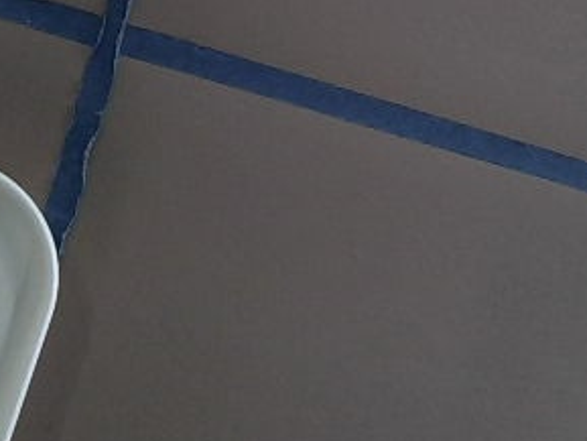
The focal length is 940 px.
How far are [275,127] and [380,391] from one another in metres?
0.088

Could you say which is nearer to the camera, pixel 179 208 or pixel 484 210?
pixel 179 208

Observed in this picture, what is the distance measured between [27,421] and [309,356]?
8.5 centimetres

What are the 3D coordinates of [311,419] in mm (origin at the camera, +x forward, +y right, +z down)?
(291, 5, 60)

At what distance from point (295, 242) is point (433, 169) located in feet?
0.170

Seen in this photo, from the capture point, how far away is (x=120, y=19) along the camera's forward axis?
11.18 inches

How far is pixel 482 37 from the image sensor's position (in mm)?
313

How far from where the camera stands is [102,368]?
276mm

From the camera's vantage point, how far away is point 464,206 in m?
0.308

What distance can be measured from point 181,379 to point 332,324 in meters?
0.049

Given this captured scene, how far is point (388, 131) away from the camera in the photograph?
0.993 feet

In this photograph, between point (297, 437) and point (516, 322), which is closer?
point (297, 437)

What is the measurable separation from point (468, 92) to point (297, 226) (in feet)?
0.240

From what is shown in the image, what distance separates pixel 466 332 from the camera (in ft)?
1.000

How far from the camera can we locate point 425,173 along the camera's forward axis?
12.01 inches

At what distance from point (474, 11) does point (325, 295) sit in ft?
0.351

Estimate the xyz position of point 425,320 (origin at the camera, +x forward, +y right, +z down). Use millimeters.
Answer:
(302, 42, 31)

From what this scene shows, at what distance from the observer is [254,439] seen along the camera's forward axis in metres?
0.286

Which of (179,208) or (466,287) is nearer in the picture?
(179,208)

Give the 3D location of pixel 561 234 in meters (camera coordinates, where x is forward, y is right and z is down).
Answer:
(0.315, 0.088, 0.005)

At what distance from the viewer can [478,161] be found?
0.310 meters
